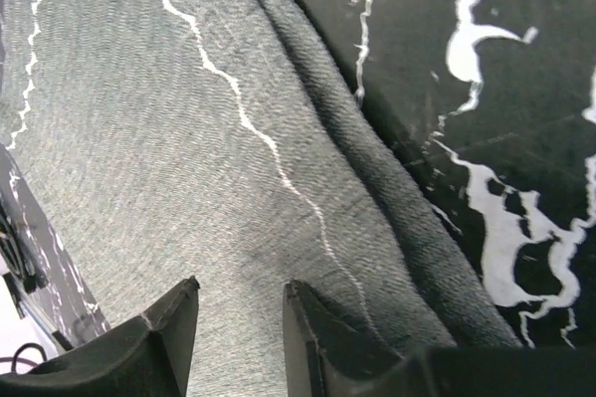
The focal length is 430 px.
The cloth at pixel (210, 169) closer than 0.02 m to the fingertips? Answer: no
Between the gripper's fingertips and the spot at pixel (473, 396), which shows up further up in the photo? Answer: the gripper's fingertips
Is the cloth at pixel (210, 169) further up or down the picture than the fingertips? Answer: up
